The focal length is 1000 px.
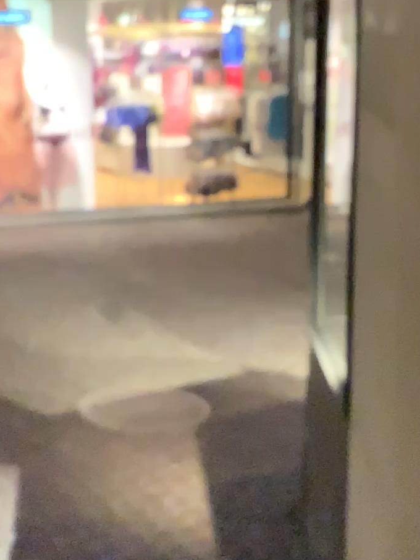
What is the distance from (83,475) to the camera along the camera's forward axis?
470cm

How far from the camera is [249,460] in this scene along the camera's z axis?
4958 millimetres

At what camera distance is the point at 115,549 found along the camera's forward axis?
4013 mm

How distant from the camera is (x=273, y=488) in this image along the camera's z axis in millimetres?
4625

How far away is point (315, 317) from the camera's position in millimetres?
4148

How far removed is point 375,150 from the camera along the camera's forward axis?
2787 mm

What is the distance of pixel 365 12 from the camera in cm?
270

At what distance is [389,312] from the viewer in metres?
2.68

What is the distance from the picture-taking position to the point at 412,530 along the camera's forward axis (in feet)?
8.35
